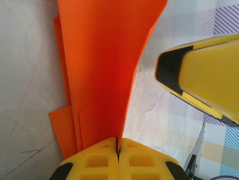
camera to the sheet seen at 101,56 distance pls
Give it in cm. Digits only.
7.6
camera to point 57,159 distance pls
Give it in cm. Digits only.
7.5
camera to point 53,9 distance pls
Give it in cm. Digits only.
6.4
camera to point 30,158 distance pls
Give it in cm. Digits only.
6.4
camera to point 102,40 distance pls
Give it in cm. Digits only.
7.4
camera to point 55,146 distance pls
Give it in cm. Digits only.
7.3
